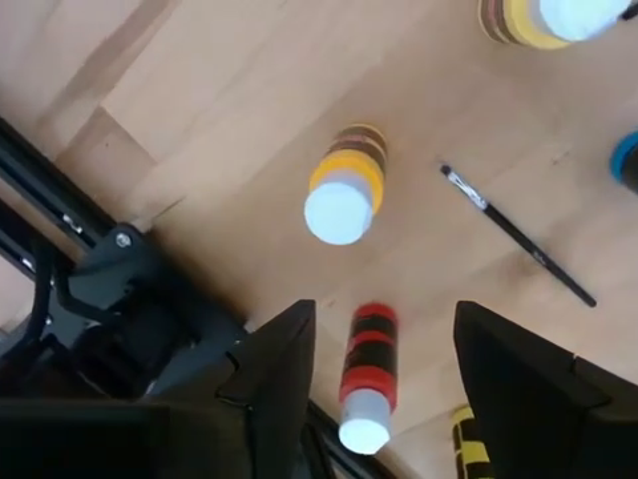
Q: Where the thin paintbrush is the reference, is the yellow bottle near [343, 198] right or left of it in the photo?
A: left
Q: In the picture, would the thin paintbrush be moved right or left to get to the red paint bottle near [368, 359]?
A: left
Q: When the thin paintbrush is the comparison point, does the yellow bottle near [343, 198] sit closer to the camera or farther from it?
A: closer
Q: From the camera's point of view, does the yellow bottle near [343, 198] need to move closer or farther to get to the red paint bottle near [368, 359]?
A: farther
